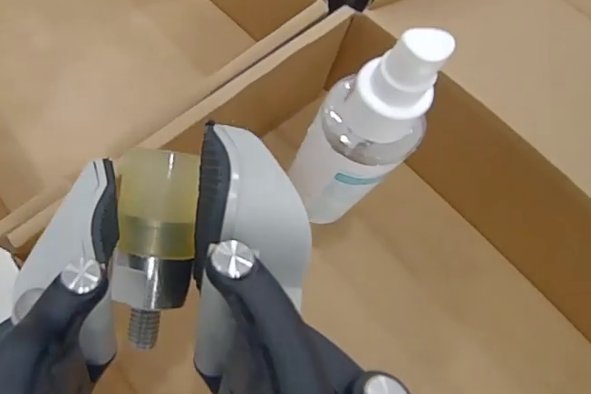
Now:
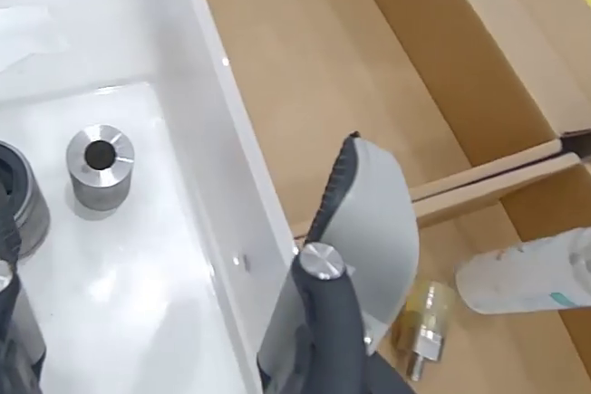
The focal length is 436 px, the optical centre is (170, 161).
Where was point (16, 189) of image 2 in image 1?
out of view
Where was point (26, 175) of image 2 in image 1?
out of view
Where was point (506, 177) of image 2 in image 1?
[263, 65]
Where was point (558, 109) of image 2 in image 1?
out of view
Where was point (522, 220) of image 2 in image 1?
hidden
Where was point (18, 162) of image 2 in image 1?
out of view
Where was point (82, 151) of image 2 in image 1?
out of view
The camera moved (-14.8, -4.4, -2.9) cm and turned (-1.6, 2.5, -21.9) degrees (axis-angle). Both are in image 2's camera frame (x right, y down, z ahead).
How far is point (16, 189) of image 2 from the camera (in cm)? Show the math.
Match in image 1: out of view, so can't triangulate
Estimated depth ≈ 21.3 cm
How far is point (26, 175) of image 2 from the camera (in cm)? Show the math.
Match in image 1: out of view, so can't triangulate
Estimated depth ≈ 21.3 cm
